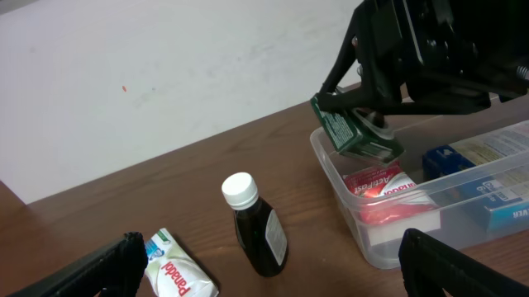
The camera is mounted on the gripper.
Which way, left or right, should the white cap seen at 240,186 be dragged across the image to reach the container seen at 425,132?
Right

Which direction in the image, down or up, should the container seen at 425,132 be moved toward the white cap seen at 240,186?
Down

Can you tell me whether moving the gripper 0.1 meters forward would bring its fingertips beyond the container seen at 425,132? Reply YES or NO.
NO

